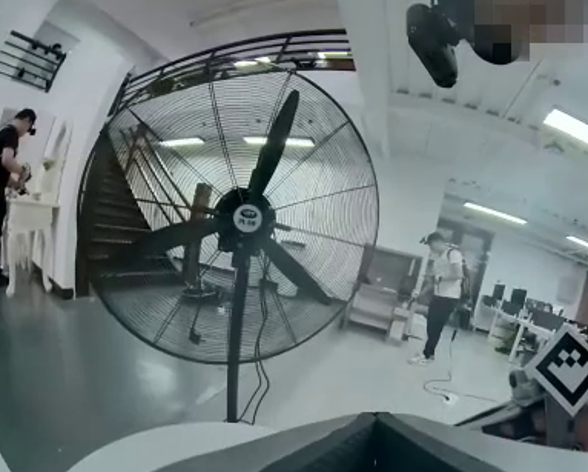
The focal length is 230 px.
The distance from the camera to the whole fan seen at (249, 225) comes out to 23 inches.
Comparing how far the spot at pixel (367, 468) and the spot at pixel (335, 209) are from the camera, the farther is the spot at pixel (335, 209).
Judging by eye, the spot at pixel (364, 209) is 28 inches from the camera.
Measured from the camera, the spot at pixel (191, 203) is 23 inches away.
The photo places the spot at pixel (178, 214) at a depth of 22 inches.
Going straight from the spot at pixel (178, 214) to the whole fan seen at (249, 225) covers 7 inches.
